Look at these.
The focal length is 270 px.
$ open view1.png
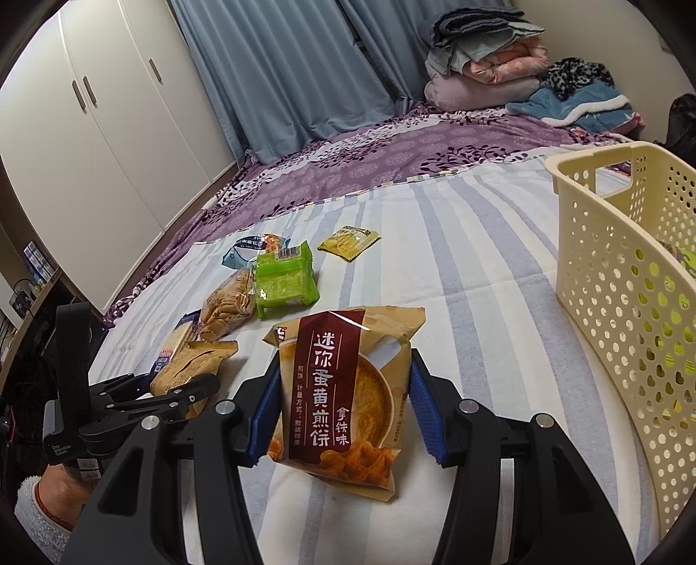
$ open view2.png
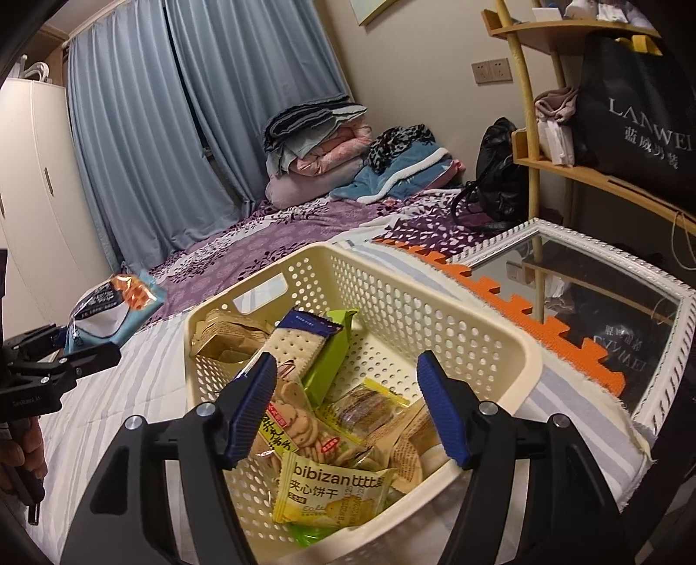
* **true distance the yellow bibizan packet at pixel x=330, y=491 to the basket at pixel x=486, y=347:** 13 cm.
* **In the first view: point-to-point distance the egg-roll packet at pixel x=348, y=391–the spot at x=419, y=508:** 9 cm.
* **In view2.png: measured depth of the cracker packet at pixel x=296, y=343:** 23 cm.
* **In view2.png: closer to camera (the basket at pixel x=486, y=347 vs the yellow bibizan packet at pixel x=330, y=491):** The yellow bibizan packet.
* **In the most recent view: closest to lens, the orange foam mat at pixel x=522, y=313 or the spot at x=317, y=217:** The orange foam mat at pixel x=522, y=313.
